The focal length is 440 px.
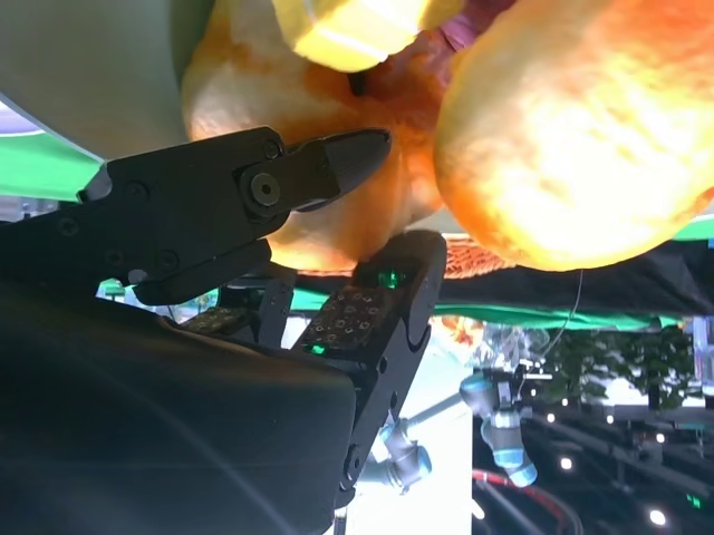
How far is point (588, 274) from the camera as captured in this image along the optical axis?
36.49 inches

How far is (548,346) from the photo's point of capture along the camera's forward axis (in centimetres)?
103.2

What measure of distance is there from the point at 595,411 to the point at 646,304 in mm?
5790

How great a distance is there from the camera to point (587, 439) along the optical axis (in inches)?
224.81

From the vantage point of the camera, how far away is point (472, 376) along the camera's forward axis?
5.280ft

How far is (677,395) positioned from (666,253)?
166.49 inches

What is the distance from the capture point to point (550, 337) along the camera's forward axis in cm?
101.5

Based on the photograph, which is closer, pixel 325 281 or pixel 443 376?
pixel 325 281

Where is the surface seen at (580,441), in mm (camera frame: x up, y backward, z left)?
(-2330, -5692, -2896)

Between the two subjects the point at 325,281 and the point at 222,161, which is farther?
the point at 325,281

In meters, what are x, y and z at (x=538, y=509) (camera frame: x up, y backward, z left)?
(-2.846, -5.007, -2.055)

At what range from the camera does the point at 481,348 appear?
37.80 inches

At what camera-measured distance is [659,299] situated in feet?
3.037

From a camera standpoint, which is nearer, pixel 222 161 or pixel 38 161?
pixel 222 161

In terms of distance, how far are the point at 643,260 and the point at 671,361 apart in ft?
13.427

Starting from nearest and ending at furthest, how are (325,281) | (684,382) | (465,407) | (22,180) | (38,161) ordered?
1. (38,161)
2. (22,180)
3. (325,281)
4. (465,407)
5. (684,382)

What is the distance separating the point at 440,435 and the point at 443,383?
244 mm

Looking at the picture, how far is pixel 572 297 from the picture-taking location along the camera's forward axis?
0.917 m

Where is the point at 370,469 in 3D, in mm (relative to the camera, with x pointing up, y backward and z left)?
(-824, -1746, -36)

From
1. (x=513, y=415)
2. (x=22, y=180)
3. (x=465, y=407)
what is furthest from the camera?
(x=465, y=407)

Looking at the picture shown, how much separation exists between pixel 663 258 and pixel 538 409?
5.418 meters

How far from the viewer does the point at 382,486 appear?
1748 mm

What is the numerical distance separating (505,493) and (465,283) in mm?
5089
